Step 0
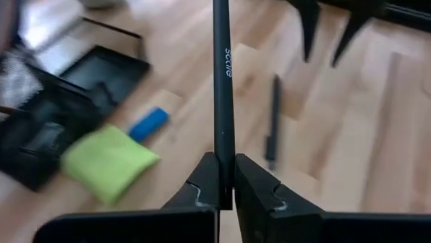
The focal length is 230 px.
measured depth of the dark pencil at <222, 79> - 4 inches.
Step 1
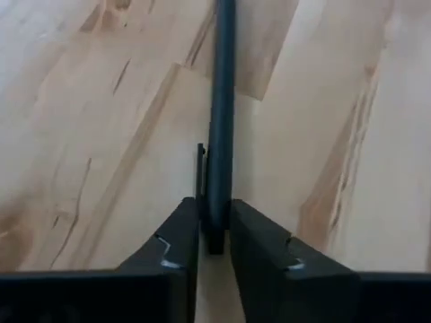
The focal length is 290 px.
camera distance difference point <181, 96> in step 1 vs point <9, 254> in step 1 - 1 inch.
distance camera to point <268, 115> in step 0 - 12 inches.
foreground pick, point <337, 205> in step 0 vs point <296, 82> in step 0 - Point <337, 205> in step 0.
